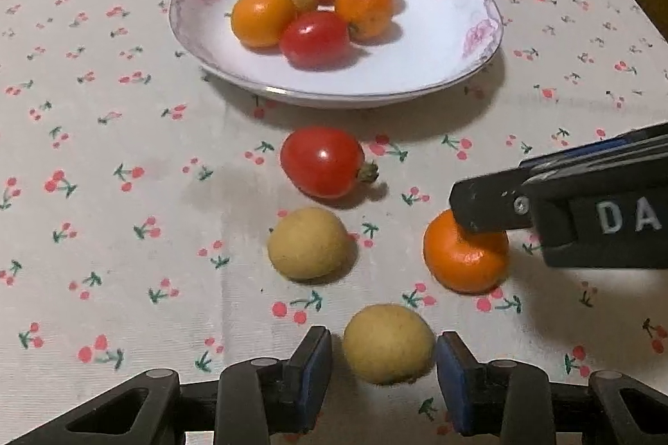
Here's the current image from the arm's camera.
Knock the orange @ 469,263 into the red tomato @ 323,162: which way does the red tomato @ 323,162 go on camera, right or left?
Options: left | right
Answer: left
If this photo were turned upside down, which would then appear lower in it: the tan round fruit @ 387,344 or the red tomato @ 323,162?
Options: the red tomato | the tan round fruit
Answer: the red tomato
